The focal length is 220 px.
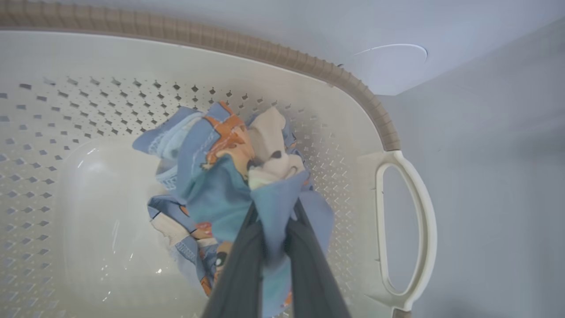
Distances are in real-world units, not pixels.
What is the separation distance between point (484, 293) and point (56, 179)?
2.202ft

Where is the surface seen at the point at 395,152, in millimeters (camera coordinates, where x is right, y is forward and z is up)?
(70, 135, 1)

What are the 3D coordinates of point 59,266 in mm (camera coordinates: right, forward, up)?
(-213, 188, -107)

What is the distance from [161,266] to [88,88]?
187 mm

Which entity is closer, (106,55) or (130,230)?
(106,55)

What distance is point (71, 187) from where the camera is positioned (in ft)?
0.646

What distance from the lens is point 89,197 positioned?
0.673ft

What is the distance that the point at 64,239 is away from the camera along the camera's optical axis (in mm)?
192

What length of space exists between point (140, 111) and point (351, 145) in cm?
15.7

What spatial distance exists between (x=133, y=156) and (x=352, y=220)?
219 millimetres

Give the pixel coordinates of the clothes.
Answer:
[212, 177]

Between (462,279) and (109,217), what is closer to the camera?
(109,217)

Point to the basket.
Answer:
[265, 44]

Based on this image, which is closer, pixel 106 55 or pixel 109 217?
pixel 106 55

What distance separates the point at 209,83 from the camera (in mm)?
135

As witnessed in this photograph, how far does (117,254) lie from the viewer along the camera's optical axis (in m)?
0.208

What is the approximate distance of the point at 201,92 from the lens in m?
0.141

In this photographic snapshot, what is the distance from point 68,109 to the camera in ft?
0.436

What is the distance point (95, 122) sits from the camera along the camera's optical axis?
0.505 ft
